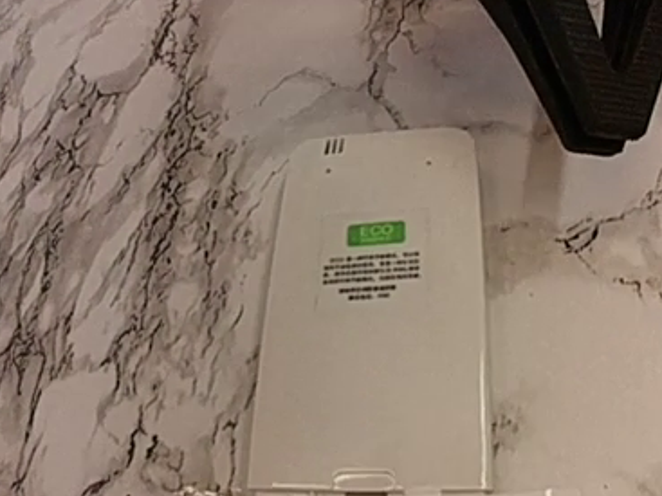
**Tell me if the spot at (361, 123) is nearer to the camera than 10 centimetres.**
no

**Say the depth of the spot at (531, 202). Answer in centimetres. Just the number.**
17.0

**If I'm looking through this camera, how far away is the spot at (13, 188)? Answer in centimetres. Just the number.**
23.4

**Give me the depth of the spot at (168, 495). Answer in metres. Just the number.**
0.148

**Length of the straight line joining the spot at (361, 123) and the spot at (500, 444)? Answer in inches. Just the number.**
4.6

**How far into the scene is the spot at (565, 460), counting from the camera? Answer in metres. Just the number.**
0.129

